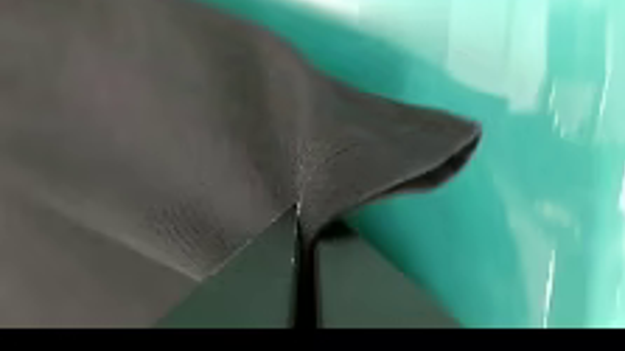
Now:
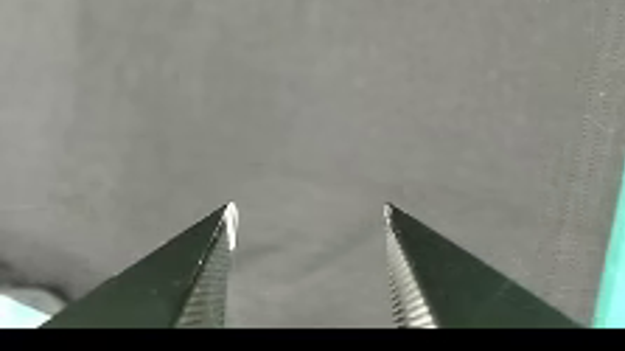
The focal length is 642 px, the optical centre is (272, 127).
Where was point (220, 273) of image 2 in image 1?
on the gripper
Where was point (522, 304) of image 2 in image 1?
on the gripper
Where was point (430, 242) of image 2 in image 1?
on the gripper
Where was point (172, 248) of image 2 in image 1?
on the gripper
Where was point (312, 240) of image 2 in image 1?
out of view
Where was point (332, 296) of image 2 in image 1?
out of view
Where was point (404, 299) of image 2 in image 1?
on the gripper
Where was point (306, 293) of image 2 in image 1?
out of view
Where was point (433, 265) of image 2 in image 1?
on the gripper
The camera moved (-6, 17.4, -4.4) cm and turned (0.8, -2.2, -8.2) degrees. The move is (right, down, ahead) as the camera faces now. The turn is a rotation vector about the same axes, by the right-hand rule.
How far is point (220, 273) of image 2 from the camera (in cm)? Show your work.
Same point in image 1: it moves with the camera, so can't triangulate
Estimated depth ≈ 15.0 cm
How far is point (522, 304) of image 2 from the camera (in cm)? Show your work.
Same point in image 1: it moves with the camera, so can't triangulate
Estimated depth ≈ 10.7 cm
